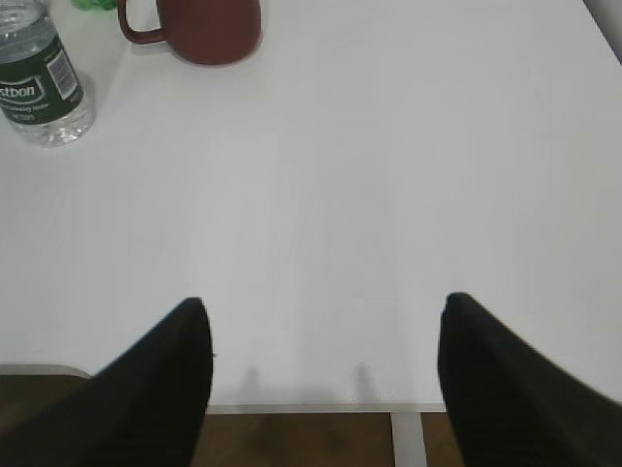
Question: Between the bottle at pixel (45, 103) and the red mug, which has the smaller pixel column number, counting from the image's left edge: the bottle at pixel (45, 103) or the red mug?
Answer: the bottle

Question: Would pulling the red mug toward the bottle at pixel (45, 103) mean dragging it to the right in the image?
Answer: no

